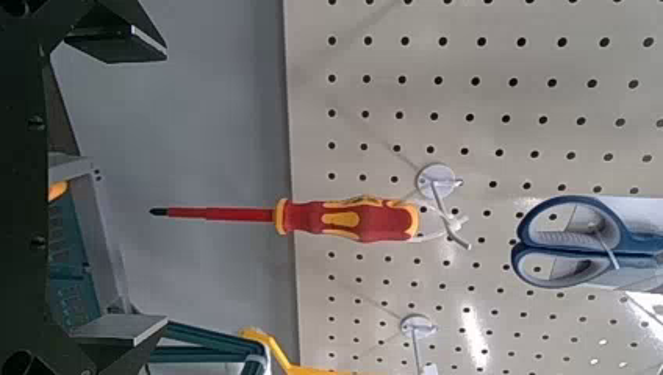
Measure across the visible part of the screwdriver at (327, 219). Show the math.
Actual size: about 15.5 cm
Endpoints: (205, 219), (418, 219)
Apparent size = 418 - 205 = 213 px
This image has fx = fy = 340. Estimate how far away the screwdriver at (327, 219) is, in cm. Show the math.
Depth = focal length * actual size / apparent size = 340 * 15.5 / 213 = 24.7 cm
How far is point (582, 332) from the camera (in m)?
0.351
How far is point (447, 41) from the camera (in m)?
0.260
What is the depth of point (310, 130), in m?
0.302
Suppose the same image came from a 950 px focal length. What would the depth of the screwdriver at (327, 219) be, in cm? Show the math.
Depth = focal length * actual size / apparent size = 950 * 15.5 / 213 = 69.1 cm
